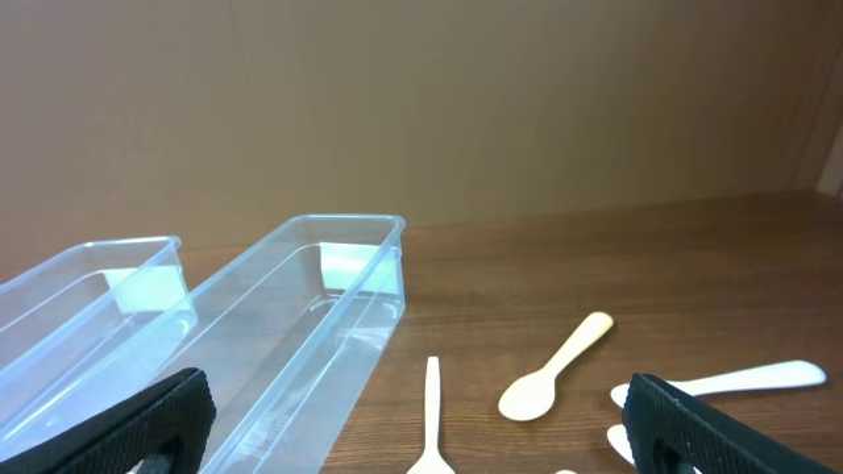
**Estimate how far the spoons sits to the left or right of the gripper tips.
a) left 4.2 inches
b) right 4.2 inches**
b

**Along the approach vector, what's the offset from the TCP to the spoons?
a) 11.8 inches
b) 7.4 inches
c) 4.7 inches**
b

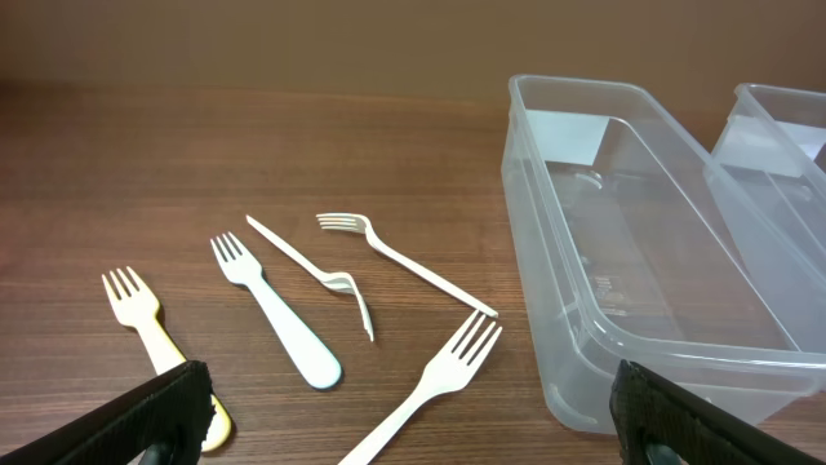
**Estimate how far the white fork at (439, 375) sits to the left or right of the gripper tips.**
right 0.6 inches

**Along the approach vector, what's the offset from the TCP to the white fork at (439, 375)?
a) 5.0 inches
b) 3.0 inches**
a

